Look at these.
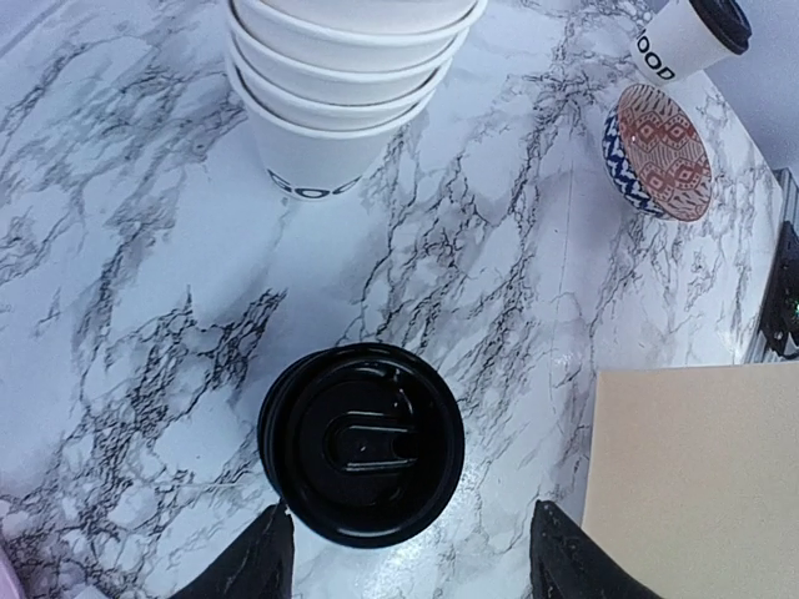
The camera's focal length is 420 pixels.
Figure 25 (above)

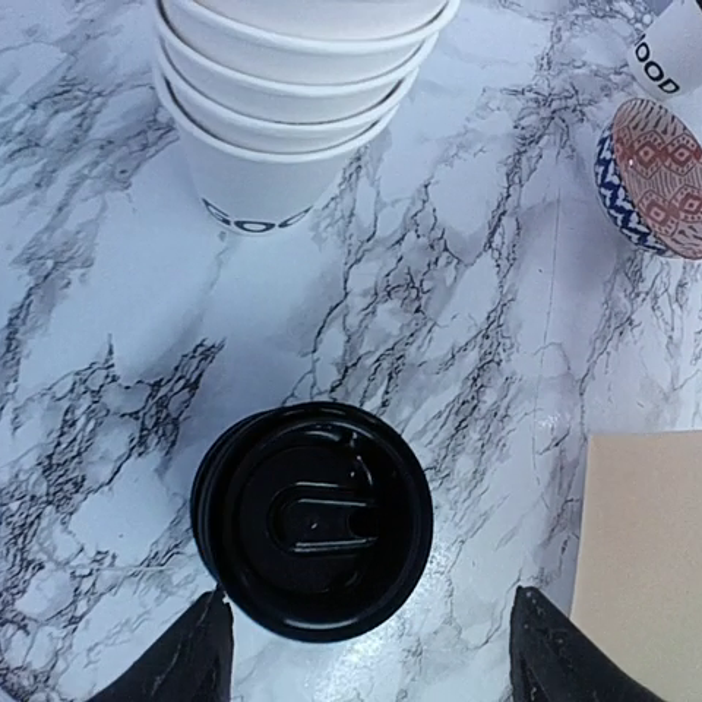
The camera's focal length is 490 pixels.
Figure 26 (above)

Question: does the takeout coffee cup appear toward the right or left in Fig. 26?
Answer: right

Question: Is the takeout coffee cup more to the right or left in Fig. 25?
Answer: right

